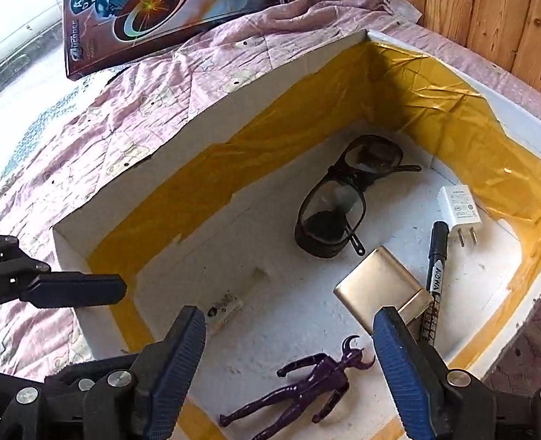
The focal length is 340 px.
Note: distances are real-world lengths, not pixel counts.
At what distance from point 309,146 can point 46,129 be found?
47.3 centimetres

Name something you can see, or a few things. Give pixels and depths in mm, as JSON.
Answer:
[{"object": "gold flat case", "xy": [378, 288], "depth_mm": 206}, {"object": "white foam box", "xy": [187, 147], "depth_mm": 231}, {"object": "white charger plug", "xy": [458, 206], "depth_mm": 259}, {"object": "small white tube", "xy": [228, 304], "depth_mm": 262}, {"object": "black marker", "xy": [434, 275], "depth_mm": 240}]

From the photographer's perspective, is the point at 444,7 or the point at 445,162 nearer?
the point at 445,162

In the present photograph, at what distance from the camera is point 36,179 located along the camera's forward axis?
415 millimetres

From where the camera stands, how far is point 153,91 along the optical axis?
46.1 centimetres

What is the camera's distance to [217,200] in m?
0.287

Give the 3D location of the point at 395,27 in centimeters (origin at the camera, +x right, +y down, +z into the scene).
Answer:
(20.4, -32.2, 46.5)

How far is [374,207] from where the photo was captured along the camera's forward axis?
0.971 feet

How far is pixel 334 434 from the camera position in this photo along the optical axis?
20.1cm

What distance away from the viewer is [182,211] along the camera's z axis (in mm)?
269

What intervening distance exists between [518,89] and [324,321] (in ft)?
1.401

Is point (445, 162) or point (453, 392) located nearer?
point (453, 392)

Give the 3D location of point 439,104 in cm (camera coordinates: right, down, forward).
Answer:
(14.2, -9.9, 24.8)

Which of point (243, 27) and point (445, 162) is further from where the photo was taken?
point (243, 27)

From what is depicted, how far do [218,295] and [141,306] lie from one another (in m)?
0.071

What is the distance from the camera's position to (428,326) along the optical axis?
0.727 feet

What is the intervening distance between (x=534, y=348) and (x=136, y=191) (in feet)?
1.102

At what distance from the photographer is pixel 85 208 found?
198 millimetres
